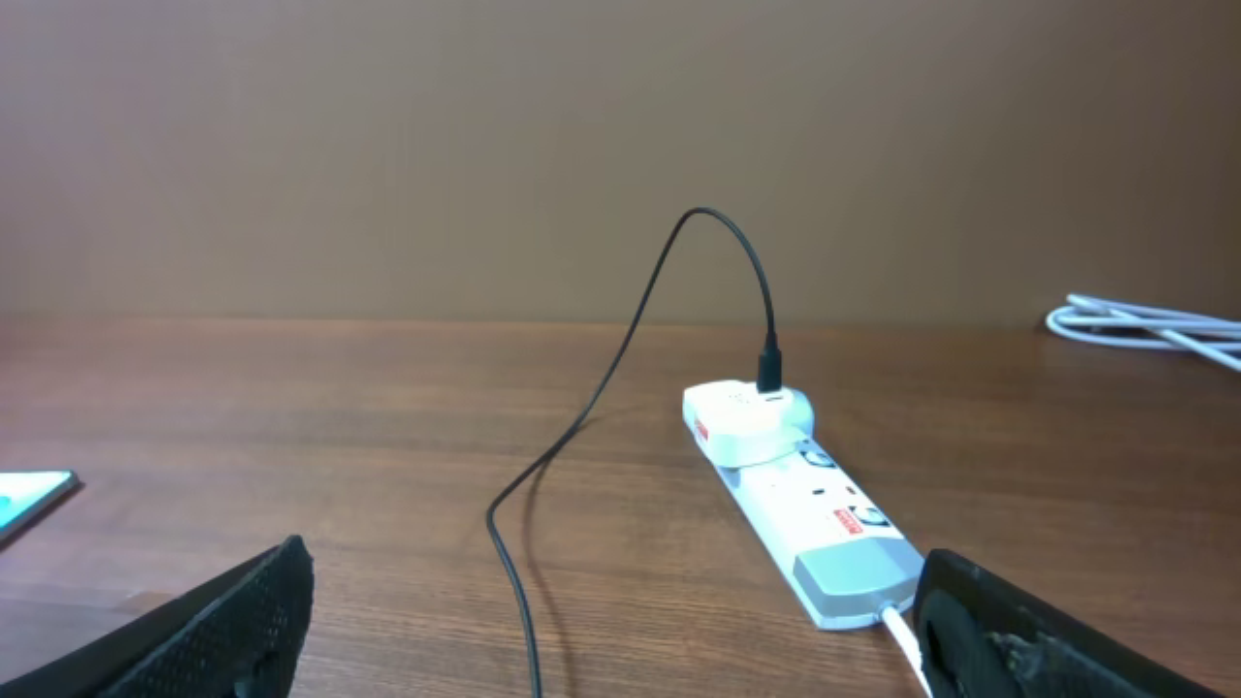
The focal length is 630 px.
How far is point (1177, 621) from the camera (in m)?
0.292
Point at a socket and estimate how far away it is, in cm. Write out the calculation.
Pixel: (805, 483)
Edges: (731, 380), (881, 611)
Size in the image = √((881 - 731)² + (611 - 380)²) = 275 px
Actual size ≈ 15.2 cm
Depth = focal length · actual size / size in the image = 630 · 15.2 / 275 = 34.8 cm
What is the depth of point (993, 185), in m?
0.533
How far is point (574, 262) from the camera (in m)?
0.616
